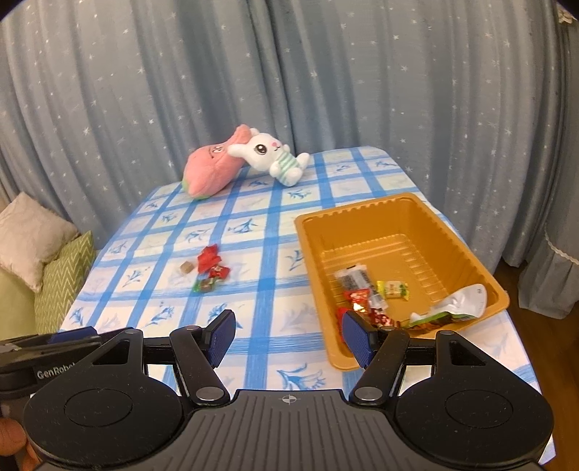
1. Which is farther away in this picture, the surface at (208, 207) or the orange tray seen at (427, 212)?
the surface at (208, 207)
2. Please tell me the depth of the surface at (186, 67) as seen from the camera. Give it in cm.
67.4 cm
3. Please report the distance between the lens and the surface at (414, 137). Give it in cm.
79.6 cm
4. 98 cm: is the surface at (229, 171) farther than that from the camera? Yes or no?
no
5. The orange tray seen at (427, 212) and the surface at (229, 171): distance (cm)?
48.4 cm
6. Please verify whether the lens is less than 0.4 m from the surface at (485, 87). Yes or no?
no
